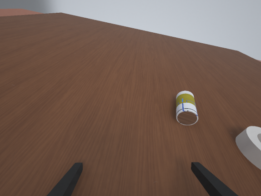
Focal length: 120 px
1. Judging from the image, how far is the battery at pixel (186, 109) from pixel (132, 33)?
572 millimeters
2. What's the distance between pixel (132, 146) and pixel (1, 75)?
220 millimeters
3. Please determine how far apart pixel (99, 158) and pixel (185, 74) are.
285 millimeters
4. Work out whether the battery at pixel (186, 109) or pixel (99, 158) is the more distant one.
The battery at pixel (186, 109)
